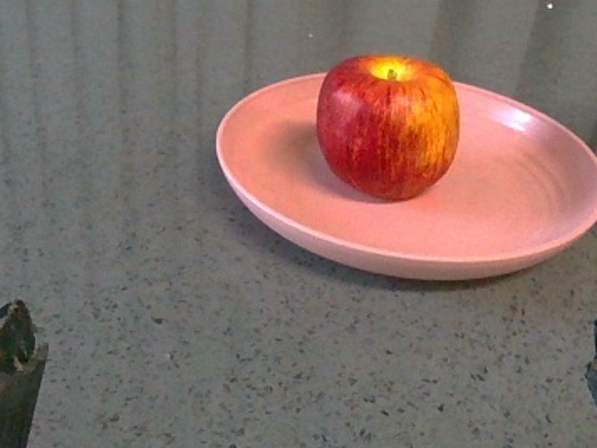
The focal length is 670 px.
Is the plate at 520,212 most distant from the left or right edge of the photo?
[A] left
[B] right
A
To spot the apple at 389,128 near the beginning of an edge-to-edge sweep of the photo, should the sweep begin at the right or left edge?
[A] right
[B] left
A
